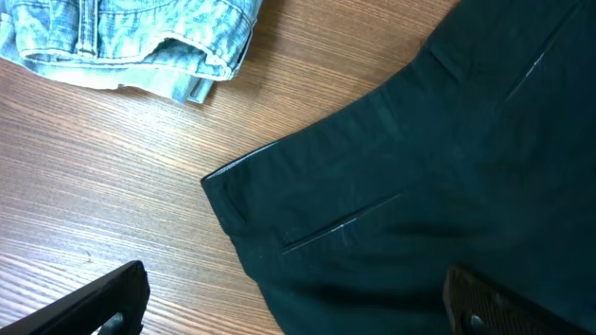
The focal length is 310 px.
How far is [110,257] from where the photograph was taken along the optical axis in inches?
11.17

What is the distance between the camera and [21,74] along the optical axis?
0.862 ft

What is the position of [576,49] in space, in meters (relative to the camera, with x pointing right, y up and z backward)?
(0.267, 0.113, -0.291)

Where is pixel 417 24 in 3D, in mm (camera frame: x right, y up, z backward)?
(112, 135, -286)

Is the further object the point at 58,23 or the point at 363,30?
the point at 363,30

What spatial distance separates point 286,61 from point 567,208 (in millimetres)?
318

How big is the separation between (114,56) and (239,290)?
0.752 ft

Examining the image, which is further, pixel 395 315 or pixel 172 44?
pixel 395 315

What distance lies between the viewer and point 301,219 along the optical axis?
0.29m

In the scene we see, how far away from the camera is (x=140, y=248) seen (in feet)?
0.94

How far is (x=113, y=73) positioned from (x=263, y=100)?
121 millimetres

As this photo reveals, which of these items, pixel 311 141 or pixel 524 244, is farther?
pixel 524 244

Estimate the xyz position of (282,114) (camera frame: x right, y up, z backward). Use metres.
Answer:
(-0.014, 0.049, -0.284)

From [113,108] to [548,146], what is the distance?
0.41 metres

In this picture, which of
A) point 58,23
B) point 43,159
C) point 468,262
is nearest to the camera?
point 58,23

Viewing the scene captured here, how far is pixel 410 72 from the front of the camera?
286 mm

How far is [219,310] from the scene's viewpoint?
0.30 metres

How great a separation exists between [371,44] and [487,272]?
257 millimetres

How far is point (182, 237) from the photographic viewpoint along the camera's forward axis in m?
0.29

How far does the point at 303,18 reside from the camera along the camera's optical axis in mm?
277

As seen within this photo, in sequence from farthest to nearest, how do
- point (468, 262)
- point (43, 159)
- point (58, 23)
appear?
point (468, 262)
point (43, 159)
point (58, 23)

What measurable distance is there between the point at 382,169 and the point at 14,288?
1.174ft

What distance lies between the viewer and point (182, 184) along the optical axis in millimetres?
282
